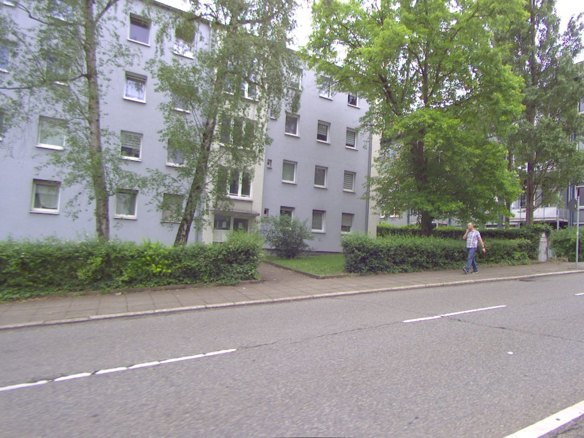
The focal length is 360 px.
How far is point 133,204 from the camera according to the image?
1818cm

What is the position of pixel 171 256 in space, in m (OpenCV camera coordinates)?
(-3.14, 0.95, 9.64)

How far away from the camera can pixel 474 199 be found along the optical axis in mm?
15103

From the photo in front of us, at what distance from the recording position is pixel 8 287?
820 centimetres

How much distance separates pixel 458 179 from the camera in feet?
46.8

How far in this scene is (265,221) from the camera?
20905mm

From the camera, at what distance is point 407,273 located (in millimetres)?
12403

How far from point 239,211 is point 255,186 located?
1.90 metres

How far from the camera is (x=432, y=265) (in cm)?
1387

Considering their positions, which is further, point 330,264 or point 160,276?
point 330,264

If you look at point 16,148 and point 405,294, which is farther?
point 16,148

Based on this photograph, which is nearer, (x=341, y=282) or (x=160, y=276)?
(x=160, y=276)

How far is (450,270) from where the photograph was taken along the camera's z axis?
13.2 m

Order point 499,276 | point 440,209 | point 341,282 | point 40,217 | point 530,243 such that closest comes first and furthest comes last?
point 341,282 → point 499,276 → point 440,209 → point 40,217 → point 530,243

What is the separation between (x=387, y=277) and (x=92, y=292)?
828 cm

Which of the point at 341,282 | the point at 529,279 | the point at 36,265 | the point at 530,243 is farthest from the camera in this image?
the point at 530,243

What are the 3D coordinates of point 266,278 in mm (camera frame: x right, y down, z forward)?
(-792, 1809, 11477)

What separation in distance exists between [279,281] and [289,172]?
12293 millimetres

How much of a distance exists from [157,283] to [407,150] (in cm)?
1214

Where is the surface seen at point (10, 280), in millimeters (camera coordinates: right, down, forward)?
(-6089, 1277, 8214)

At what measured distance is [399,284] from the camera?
10.3 metres

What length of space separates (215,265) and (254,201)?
10.5 metres

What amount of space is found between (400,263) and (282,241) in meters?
6.52
